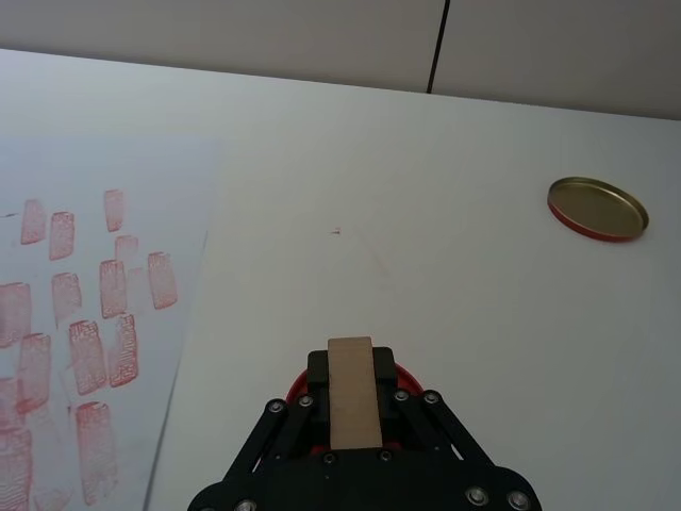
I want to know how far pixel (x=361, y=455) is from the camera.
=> 10.9 cm
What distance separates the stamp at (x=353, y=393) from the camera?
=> 14.7 cm
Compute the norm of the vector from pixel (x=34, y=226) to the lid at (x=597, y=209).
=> 37.4 cm
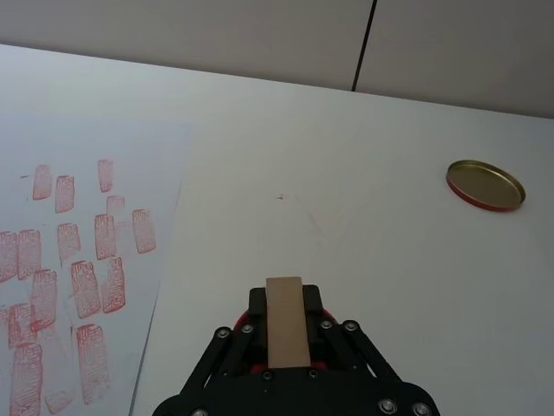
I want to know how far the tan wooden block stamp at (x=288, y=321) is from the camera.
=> 14.7 cm
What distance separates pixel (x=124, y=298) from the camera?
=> 20.4 cm
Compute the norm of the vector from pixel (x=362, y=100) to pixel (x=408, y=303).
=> 27.1 cm
